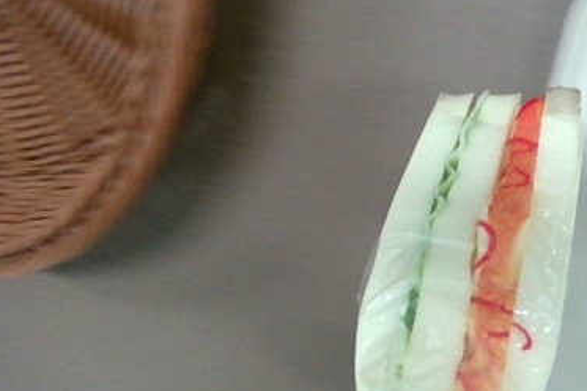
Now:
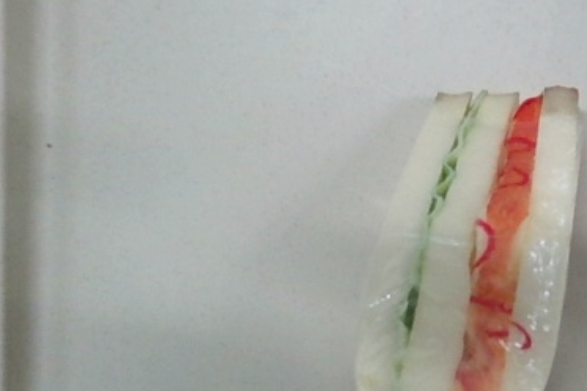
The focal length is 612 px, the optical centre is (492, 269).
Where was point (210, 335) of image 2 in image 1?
out of view
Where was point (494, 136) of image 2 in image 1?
moved
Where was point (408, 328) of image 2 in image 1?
moved
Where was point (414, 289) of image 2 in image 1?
moved
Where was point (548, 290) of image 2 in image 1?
moved
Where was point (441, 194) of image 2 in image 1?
moved
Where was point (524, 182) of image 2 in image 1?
moved
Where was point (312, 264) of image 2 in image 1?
out of view
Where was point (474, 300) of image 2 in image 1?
moved
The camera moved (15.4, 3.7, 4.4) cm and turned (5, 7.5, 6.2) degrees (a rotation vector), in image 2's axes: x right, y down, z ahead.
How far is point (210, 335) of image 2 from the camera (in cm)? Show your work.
In image 1: out of view, so can't triangulate
Estimated depth ≈ 23.8 cm
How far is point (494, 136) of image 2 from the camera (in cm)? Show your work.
In image 1: it moved, so can't triangulate
Estimated depth ≈ 17.0 cm
